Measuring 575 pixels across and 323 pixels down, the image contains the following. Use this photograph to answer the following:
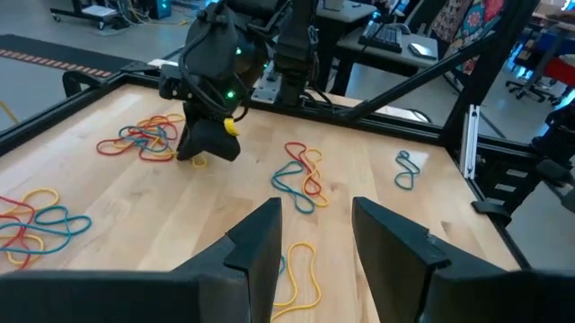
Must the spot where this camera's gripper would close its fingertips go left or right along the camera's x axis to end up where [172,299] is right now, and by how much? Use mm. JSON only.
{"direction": "left", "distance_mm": 24}

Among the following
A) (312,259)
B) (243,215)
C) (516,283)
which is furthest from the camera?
(243,215)

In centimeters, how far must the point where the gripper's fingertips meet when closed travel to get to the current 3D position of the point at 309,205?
31.2

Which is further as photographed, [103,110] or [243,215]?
[103,110]

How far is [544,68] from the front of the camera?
11.723 feet

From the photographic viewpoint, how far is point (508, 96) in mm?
3733

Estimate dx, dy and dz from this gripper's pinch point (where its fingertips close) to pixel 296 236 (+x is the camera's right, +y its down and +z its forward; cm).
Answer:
(-0.2, 7.2, 25.9)

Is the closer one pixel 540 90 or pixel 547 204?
pixel 547 204

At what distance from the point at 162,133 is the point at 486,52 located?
1.974ft

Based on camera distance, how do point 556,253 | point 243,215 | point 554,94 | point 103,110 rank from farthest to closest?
point 554,94 > point 556,253 > point 103,110 > point 243,215

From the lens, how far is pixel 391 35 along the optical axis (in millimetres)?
1127

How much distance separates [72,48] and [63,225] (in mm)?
3456

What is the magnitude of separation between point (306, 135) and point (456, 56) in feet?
1.037

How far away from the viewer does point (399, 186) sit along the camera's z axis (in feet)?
1.625

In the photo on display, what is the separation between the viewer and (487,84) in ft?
1.817

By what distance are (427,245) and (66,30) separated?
4.382 meters

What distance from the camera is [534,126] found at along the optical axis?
3.016 meters

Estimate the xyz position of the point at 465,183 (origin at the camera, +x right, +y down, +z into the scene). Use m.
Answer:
(0.326, 0.036, 0.536)

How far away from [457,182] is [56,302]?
1.980 ft

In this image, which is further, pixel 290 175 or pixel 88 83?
pixel 88 83

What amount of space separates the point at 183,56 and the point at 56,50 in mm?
3415

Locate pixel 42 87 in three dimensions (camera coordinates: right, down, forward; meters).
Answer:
(-1.884, -0.587, 2.194)

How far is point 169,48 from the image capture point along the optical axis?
10.981 ft

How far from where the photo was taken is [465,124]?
585 millimetres

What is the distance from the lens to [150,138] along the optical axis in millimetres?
483

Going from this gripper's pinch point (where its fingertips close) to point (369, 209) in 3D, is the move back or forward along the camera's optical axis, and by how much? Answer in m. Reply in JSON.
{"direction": "back", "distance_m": 0.017}

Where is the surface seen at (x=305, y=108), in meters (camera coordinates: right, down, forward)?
(0.033, -0.123, 0.639)
